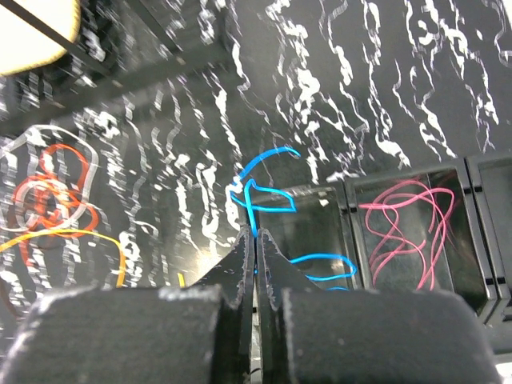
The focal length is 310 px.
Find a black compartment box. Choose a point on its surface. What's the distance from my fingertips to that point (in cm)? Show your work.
Where the fingertips would meet: at (255, 236), depth ≈ 14.9 cm
Black compartment box: at (462, 272), depth ≈ 34.1 cm
Ahead = object depth - fingertip depth = 34.1 - 14.9 = 19.2 cm
Right of the fingertips ≈ 22.6 cm
Down from the fingertips ≈ 6.5 cm
Total distance = √(ahead² + right² + down²) = √(19.2² + 22.6² + 6.5²) = 30.4 cm
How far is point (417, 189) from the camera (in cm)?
38.7
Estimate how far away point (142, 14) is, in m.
0.33
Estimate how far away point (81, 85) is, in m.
0.50
